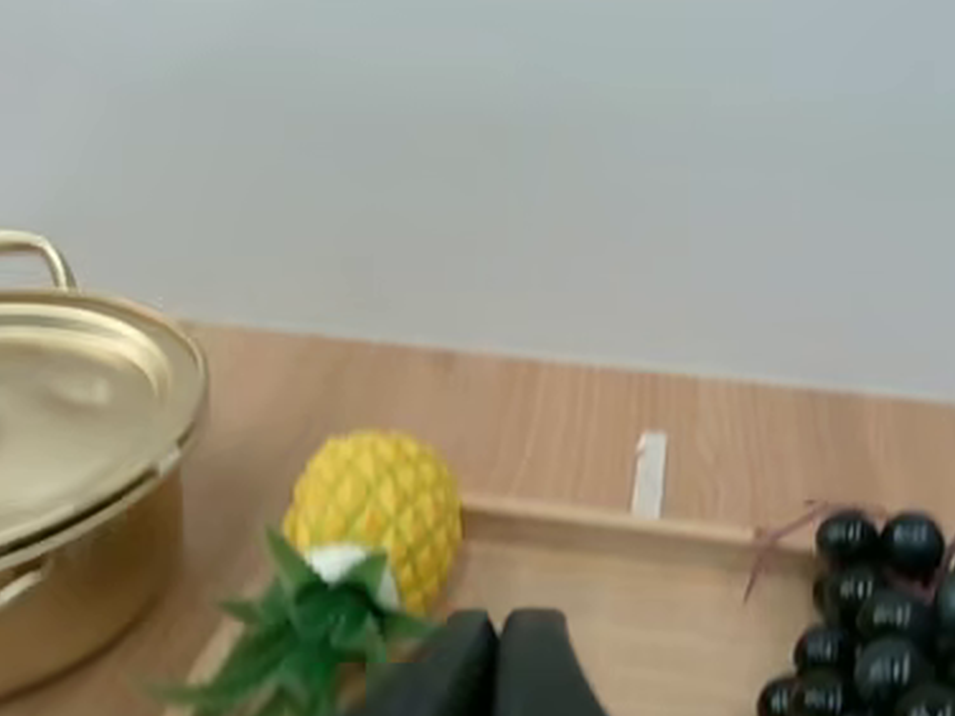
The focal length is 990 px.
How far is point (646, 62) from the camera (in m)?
0.435
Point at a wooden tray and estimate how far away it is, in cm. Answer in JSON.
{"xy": [679, 656], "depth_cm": 33.9}
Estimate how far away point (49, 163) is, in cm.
48.8
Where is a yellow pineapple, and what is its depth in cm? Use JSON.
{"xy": [374, 491], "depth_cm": 31.4}
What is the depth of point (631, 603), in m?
0.358
